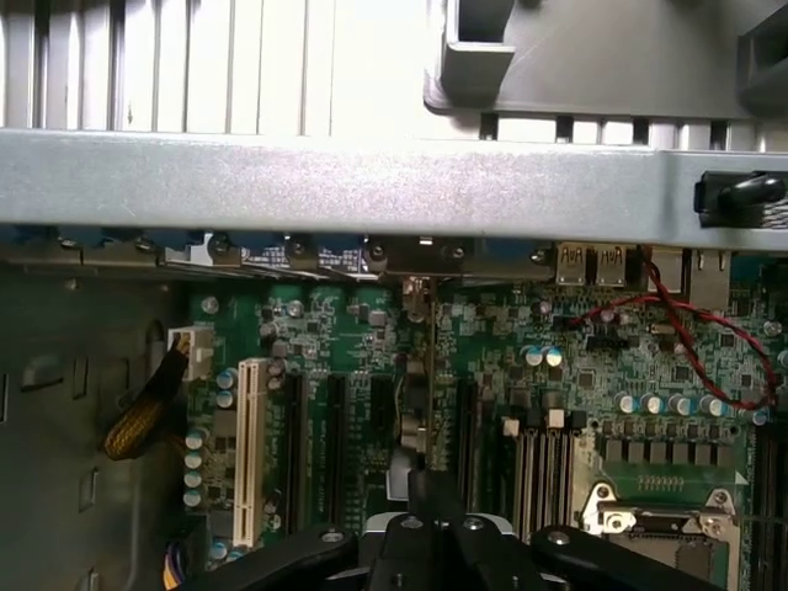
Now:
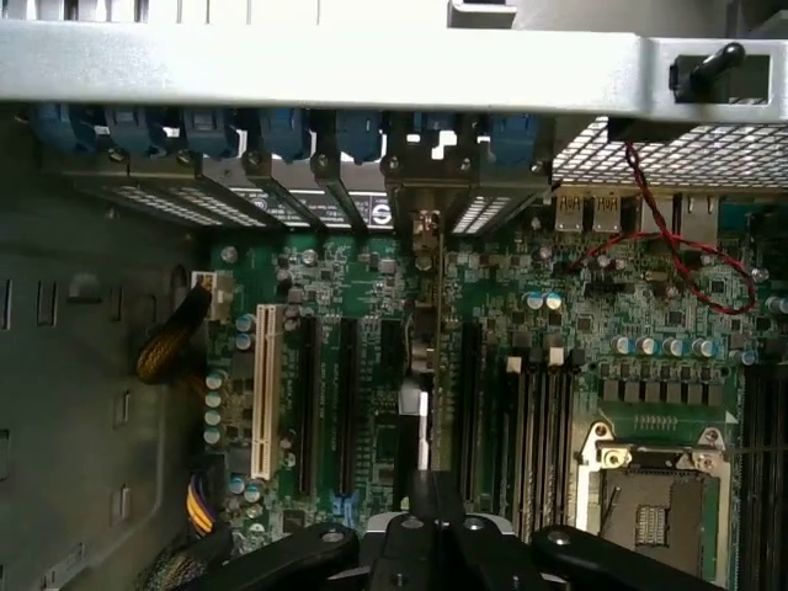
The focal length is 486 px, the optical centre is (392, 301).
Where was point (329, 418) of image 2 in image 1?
[316, 477]
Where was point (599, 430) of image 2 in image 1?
[601, 491]
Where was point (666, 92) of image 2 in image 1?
[691, 215]
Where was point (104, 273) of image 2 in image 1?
[66, 350]
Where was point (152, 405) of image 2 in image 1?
[124, 477]
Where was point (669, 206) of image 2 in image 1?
[678, 262]
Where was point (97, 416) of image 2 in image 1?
[60, 505]
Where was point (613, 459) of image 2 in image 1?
[616, 524]
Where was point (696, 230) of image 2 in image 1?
[706, 290]
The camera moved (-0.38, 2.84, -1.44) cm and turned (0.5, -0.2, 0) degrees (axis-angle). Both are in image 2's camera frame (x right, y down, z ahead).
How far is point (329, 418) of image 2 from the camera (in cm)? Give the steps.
Same point in image 1: (316, 477)
Lens distortion: small
Corrected for the turn = (316, 477) rotated by (-0.5, 0.2, 0) degrees = (317, 482)
Disparity in y = 482 - 418 = 64 px
Pixels from centre = 482 - 301 = 181 px
Depth = (focal length × move down - pixels from centre × move ahead) / disparity = (486 × 2.84 - 181 × (-1.44)) / 64 = (1380.24 - (-260.64)) / 64 = 1640.88 / 64 = 25.6 cm
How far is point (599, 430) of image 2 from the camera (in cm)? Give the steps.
Same point in image 1: (601, 491)
Lens distortion: small
Corrected for the turn = (601, 491) rotated by (-0.5, 0.2, 0) degrees = (604, 496)
Disparity in y = 496 - 430 = 66 px
Pixels from centre = 496 - 301 = 195 px
Depth = (focal length × move down - pixels from centre × move ahead) / disparity = (486 × 2.84 - 195 × (-1.44)) / 66 = (1380.24 - (-280.8)) / 66 = 1661.04 / 66 = 25.2 cm
